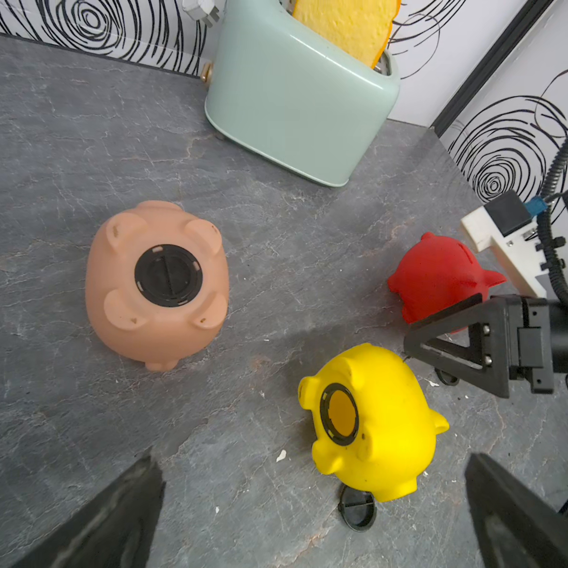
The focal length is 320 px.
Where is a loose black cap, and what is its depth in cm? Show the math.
Location: (357, 509)
Edge pixels: (337, 504), (375, 515)
Span in the image = sqrt((375 - 337)**2 + (515 - 504)**2) = 40 px
Actual span ~ 3.9 cm
Distance = focal length * actual span / span in the image = 320 * 3.9 / 40 = 31.2 cm
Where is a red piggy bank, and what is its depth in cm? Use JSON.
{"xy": [436, 275], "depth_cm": 38.4}
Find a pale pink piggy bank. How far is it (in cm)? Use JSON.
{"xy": [155, 282], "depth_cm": 21.9}
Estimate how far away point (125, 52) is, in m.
0.471
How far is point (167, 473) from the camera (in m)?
0.247
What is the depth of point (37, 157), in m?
0.322
